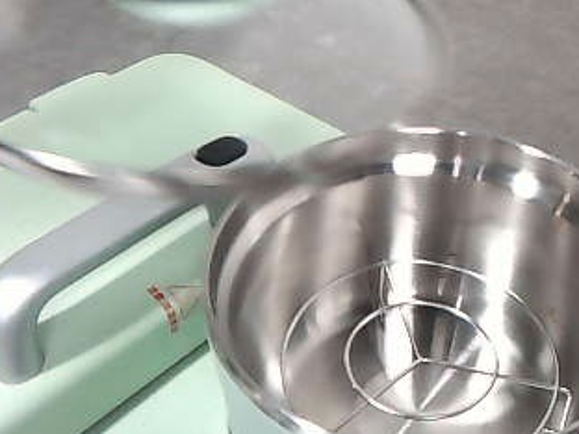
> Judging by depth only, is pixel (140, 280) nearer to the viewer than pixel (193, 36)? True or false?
True
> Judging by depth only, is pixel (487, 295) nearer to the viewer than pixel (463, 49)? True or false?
True
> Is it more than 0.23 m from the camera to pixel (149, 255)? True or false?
True
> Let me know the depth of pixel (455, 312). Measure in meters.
About 0.332 m
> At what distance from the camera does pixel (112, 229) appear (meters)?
About 0.327 m
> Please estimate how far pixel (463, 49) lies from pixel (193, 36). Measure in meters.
About 0.209 m
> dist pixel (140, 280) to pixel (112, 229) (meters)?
About 0.031 m
